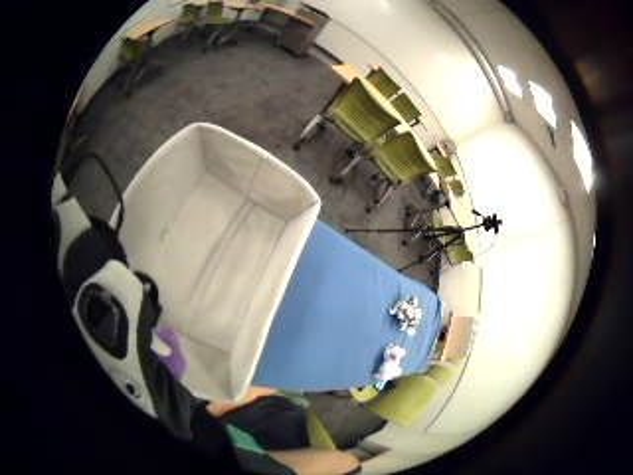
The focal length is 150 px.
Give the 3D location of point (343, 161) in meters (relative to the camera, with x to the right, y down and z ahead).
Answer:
(0.200, -0.620, 1.295)

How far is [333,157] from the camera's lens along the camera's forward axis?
1.250 m

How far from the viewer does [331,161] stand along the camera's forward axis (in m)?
1.225

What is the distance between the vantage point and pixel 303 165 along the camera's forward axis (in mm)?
1081

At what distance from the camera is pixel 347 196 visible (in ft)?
3.913

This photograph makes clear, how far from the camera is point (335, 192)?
45.23 inches

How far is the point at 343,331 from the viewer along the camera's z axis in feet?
0.942

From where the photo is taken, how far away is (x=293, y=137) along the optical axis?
1.110 metres

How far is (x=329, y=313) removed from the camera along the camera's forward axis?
11.04 inches

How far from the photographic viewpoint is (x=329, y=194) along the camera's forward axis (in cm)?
111.5
